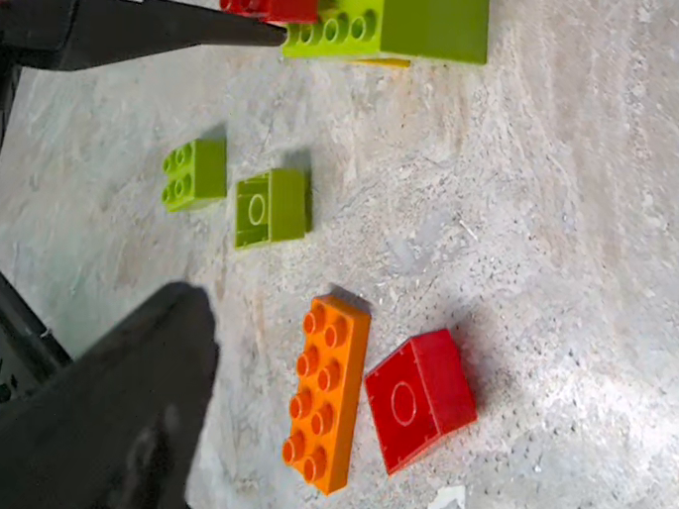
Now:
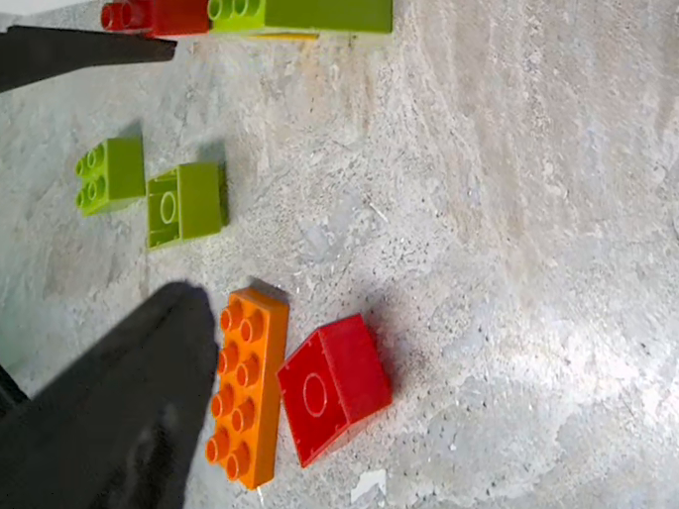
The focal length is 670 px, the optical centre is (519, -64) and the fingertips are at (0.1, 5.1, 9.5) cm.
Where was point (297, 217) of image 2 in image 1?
[383, 229]
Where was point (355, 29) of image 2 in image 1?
[448, 58]
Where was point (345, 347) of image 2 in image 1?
[432, 359]
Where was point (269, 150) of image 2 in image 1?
[356, 161]
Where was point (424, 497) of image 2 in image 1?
out of view
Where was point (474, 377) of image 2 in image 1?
[562, 400]
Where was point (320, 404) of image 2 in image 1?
[409, 414]
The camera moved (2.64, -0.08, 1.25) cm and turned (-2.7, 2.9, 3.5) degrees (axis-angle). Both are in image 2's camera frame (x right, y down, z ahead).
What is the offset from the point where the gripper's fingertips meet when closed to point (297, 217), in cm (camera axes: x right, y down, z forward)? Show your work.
Match in image 1: (383, 229)
Lens distortion: small
Without the rotation = (383, 229) rotated by (2.7, -2.9, -3.5) degrees = (367, 204)
Disparity in x = 367 - 297 = 70 px
Pixels from centre = 367 - 519 = -152 px
Depth = (focal length · move right - pixels from centre · move ahead) / disparity = (670 · 2.64 - (-152) · 1.25) / 70 = (1768.8 - (-190)) / 70 = 1958.8 / 70 = 28.0 cm
Right of the camera ≈ -9.3 cm
Down from the camera ≈ 11.0 cm
From the fingertips = (right, down, depth) - fingertips = (-9.3, 11.0, 28.0) - (0.1, 5.1, 9.5) = (-9.4, 5.9, 18.5) cm
Would the fingertips close on that exact spot? no
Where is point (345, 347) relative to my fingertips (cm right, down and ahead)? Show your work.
Match in image 1: (432, 359)
Lens distortion: small
Without the rotation = (432, 359) rotated by (2.7, -2.9, -3.5) degrees = (425, 324)
Disparity in x = 425 - 345 = 80 px
Pixels from centre = 425 - 519 = -94 px
Depth = (focal length · move right - pixels from centre · move ahead) / disparity = (670 · 2.64 - (-94) · 1.25) / 80 = (1768.8 - (-117.5)) / 80 = 1886.3 / 80 = 23.6 cm
Right of the camera ≈ -6.2 cm
Down from the camera ≈ 13.6 cm
From the fingertips = (right, down, depth) - fingertips = (-6.2, 13.6, 23.6) - (0.1, 5.1, 9.5) = (-6.3, 8.5, 14.1) cm
Would the fingertips close on that exact spot? no
